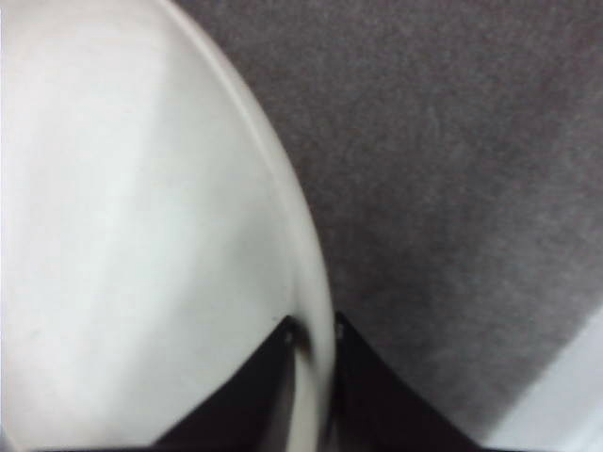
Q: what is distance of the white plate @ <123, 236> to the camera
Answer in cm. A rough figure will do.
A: 16 cm
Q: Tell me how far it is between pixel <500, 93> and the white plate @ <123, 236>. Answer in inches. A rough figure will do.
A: 5 in
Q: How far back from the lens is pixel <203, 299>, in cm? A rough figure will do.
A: 15 cm
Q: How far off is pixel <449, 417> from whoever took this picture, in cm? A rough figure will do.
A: 13 cm
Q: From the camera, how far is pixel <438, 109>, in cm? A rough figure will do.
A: 12 cm
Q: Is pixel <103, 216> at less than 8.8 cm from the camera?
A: No
